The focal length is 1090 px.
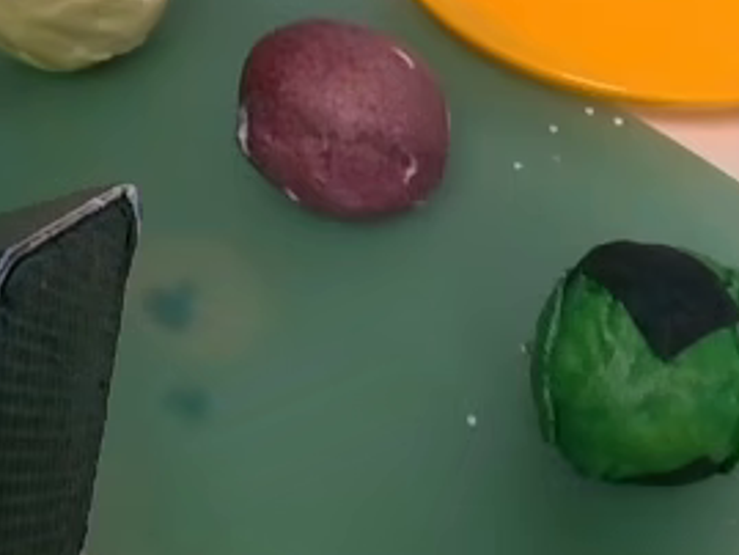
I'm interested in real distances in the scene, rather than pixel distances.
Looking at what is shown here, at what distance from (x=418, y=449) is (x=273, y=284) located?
63mm

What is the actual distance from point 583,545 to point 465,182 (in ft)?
0.376

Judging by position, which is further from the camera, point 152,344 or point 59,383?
point 152,344

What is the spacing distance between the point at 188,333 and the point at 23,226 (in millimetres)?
215

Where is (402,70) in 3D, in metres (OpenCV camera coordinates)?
(0.009, -0.055, 0.286)

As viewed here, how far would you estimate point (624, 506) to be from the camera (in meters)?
0.264

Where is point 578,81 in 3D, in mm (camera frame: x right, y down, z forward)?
(66, -62, 334)

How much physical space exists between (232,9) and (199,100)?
0.156ft

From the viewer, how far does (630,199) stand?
325 millimetres

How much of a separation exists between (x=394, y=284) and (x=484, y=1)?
5.08 inches

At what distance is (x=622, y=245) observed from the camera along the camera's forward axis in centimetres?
25.1

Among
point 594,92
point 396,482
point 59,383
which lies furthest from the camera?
point 594,92

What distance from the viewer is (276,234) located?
31.4 centimetres

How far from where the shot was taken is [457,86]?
354 millimetres

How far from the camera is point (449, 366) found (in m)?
0.288

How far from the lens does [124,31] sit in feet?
1.085

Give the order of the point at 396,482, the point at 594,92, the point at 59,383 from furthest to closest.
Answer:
1. the point at 594,92
2. the point at 396,482
3. the point at 59,383

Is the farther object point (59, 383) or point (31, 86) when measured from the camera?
point (31, 86)

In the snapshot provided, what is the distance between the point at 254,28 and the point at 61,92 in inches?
2.68

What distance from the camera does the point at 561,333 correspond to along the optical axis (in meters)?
0.240

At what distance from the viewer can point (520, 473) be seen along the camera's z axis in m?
0.270

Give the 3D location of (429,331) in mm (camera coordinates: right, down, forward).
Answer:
(16, 13, 294)
